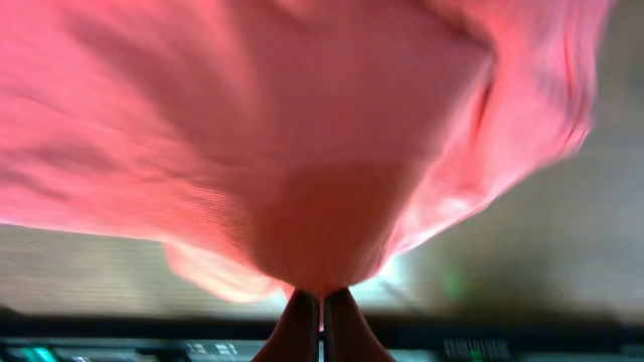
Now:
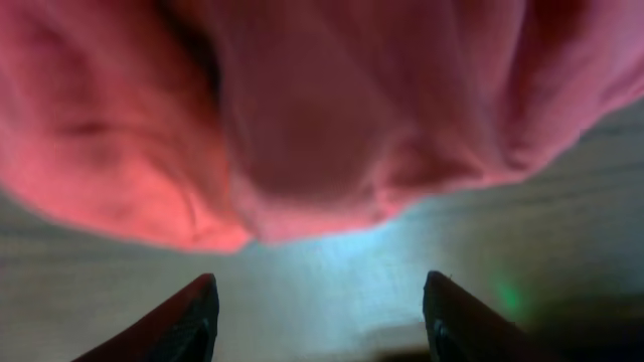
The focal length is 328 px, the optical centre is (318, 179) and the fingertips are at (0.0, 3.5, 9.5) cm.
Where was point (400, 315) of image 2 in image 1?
[376, 301]
